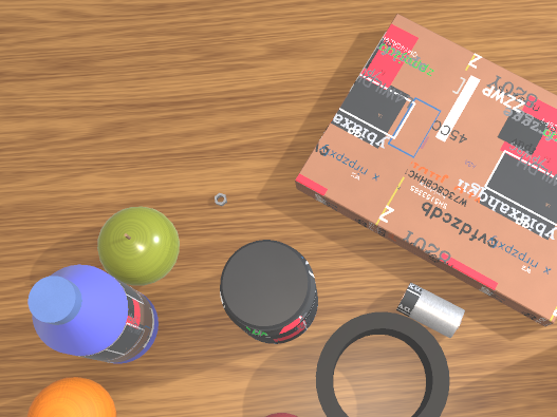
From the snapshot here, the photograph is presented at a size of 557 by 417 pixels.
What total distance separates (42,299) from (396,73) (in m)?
0.345

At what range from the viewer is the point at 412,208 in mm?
624

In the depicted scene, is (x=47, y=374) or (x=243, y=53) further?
(x=243, y=53)

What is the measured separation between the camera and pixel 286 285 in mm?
548

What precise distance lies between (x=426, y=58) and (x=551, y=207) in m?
0.167

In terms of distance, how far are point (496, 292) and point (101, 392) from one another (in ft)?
1.048

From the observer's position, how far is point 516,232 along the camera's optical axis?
61.2cm

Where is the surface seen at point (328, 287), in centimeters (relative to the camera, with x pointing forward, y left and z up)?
(64.2, -4.2, -6.7)

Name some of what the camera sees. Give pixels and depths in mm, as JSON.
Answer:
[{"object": "box", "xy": [471, 168], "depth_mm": 629}, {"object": "battery", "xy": [430, 310], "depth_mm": 604}]

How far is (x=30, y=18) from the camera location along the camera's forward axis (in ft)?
2.390

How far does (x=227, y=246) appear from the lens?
0.658 m

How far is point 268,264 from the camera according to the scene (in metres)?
0.553

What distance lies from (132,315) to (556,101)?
389 millimetres

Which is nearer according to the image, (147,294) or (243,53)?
(147,294)

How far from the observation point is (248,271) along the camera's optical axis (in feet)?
1.813

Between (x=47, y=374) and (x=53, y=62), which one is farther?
(x=53, y=62)

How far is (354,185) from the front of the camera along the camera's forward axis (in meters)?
0.633

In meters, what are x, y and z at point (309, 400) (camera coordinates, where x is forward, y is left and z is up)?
(0.619, -0.025, -0.156)
